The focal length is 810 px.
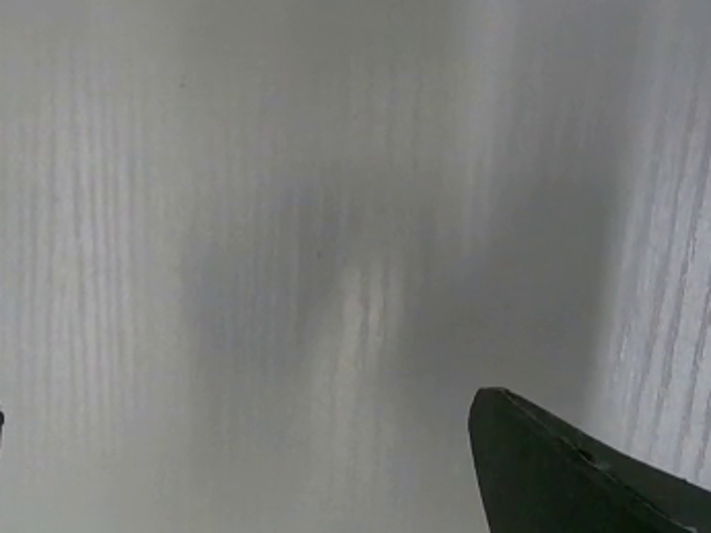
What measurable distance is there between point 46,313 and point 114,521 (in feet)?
0.204

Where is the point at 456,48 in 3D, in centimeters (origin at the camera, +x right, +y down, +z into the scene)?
(2.1, -4.7, 18.1)

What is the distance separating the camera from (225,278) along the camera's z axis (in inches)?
7.90

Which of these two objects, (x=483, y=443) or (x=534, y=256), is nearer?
(x=483, y=443)

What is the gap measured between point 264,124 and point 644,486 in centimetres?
12.4

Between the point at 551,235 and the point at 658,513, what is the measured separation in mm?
100

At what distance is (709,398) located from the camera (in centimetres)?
18.4

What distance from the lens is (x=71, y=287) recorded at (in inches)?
8.26

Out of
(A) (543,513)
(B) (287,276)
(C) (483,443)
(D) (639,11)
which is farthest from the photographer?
(B) (287,276)

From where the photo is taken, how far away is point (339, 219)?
0.193 metres

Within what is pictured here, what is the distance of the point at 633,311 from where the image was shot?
18.4 centimetres

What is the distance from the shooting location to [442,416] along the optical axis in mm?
196

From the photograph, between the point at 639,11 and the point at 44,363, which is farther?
the point at 44,363

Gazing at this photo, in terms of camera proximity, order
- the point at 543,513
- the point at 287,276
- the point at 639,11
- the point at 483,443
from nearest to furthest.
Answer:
1. the point at 543,513
2. the point at 483,443
3. the point at 639,11
4. the point at 287,276

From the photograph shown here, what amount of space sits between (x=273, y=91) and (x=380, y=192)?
0.035m

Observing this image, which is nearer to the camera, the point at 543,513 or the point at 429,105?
the point at 543,513

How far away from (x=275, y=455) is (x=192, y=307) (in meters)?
0.044

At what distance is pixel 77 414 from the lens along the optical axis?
0.709ft

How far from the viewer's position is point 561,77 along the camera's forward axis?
179 millimetres

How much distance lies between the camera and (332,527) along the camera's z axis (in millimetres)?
207

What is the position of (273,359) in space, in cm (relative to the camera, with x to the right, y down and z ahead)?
(-2.1, 2.3, 20.2)

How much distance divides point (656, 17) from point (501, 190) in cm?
4.6

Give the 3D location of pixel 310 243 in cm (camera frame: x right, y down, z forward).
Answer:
(-1.1, -0.5, 19.5)
